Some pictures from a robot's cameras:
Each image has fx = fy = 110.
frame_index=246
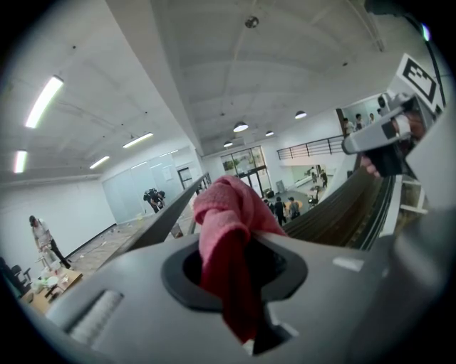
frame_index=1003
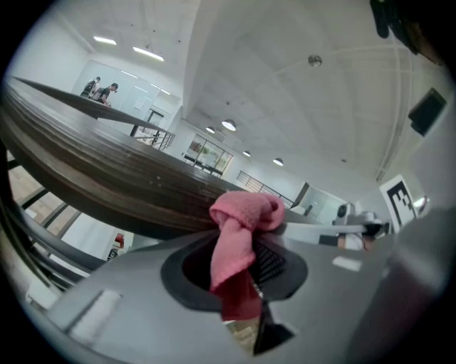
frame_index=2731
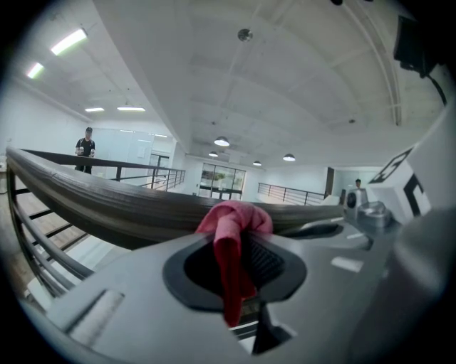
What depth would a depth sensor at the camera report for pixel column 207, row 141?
23.0 feet
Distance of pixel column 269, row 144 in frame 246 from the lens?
27.0 feet
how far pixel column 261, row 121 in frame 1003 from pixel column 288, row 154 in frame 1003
8.5 feet
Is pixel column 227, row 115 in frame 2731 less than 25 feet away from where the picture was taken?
yes
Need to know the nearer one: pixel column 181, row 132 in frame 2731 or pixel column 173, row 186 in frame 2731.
pixel column 181, row 132 in frame 2731
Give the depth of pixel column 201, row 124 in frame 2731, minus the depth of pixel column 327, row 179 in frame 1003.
4.1 feet
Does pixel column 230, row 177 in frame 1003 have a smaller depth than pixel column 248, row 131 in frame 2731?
no
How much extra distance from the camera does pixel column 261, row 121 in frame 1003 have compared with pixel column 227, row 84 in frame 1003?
4.2 feet
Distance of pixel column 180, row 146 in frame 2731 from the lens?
16.2 feet
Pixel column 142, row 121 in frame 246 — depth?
10.0 feet
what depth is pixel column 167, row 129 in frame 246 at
13.3 feet
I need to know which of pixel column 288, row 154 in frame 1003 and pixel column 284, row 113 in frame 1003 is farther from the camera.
pixel column 288, row 154 in frame 1003
